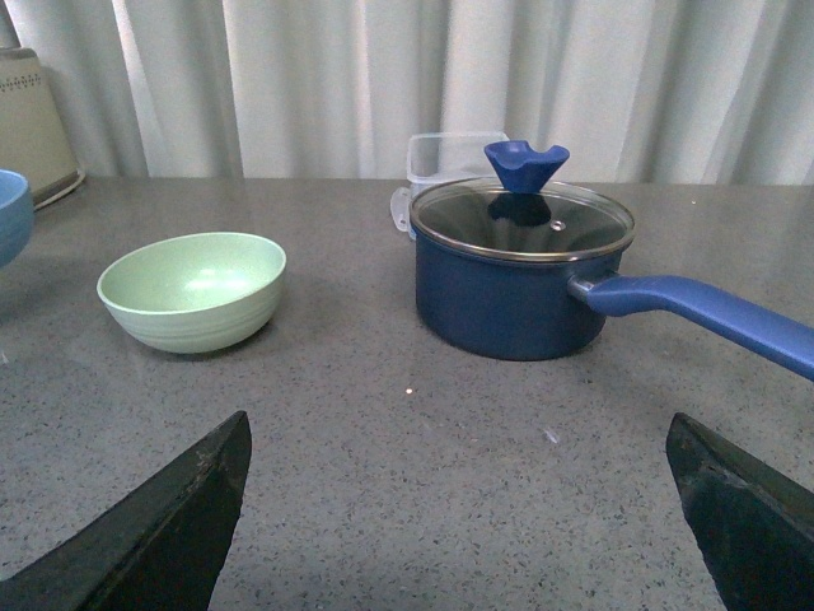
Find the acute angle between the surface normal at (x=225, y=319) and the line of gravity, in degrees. about 76 degrees
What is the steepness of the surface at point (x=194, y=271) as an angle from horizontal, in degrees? about 68 degrees
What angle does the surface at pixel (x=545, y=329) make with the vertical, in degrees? about 6 degrees
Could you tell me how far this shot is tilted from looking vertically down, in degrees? about 60 degrees
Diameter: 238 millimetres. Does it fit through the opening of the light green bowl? no
